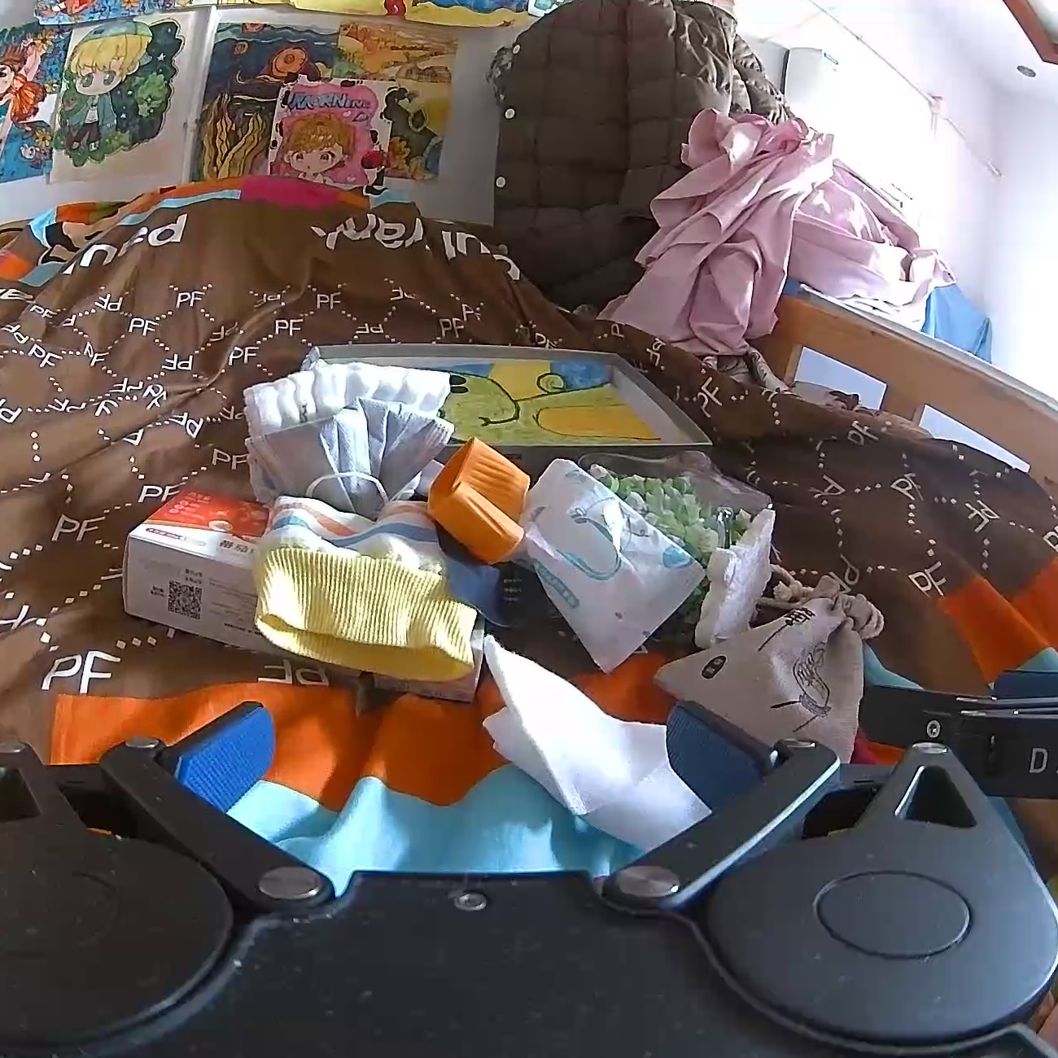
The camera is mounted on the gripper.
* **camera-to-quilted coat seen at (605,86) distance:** 764 mm.
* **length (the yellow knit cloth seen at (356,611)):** 96 mm.
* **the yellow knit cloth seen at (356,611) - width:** 50 mm.
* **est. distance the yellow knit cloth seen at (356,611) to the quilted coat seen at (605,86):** 993 mm.
